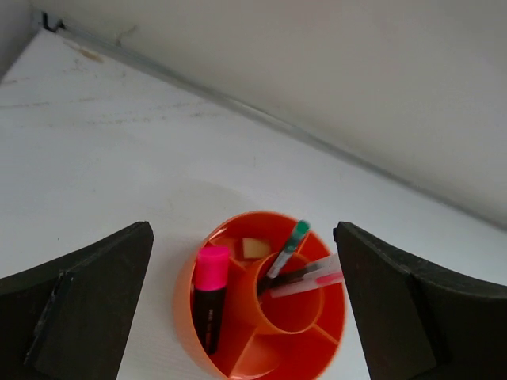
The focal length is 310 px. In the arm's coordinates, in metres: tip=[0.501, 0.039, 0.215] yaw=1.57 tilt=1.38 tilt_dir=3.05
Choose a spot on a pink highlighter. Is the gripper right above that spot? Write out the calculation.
Pink highlighter: pixel (211, 264)
Where the gripper would land: (187, 275)
Error right in the picture ~ 0.014 m
Error up in the picture ~ 0.007 m
Picture right, in the arm's axes = (cos(yaw), sin(yaw)) = (cos(1.57), sin(1.57)) = (0.001, 1.000)
Picture up, in the arm's axes = (-sin(yaw), cos(yaw)) = (-1.000, 0.001)
Move = error right * picture right + error up * picture up = 0.014 * (0.001, 1.000) + 0.007 * (-1.000, 0.001) = (-0.007, 0.014) m
Goal = tip + move = (0.501, 0.039) + (-0.007, 0.014) = (0.494, 0.053) m
Distance to move = sqrt((-0.007)**2 + 0.014**2) = 0.016 m
Lined up (within 0.02 m)? 0.016 < 0.02, so yes
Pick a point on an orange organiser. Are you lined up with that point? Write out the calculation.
Orange organiser: pixel (263, 346)
Where the gripper would land: (187, 275)
Error right in the picture ~ 0.091 m
Error up in the picture ~ -0.049 m
Picture right, in the arm's axes = (cos(yaw), sin(yaw)) = (cos(1.57), sin(1.57)) = (0.001, 1.000)
Picture up, in the arm's axes = (-sin(yaw), cos(yaw)) = (-1.000, 0.001)
Move = error right * picture right + error up * picture up = 0.091 * (0.001, 1.000) + (-0.049) * (-1.000, 0.001) = (0.049, 0.091) m
Goal = tip + move = (0.501, 0.039) + (0.049, 0.091) = (0.550, 0.130) m
Distance to move = sqrt(0.049**2 + 0.091**2) = 0.103 m
Lined up (within 0.02 m)? 0.103 >= 0.02, so no
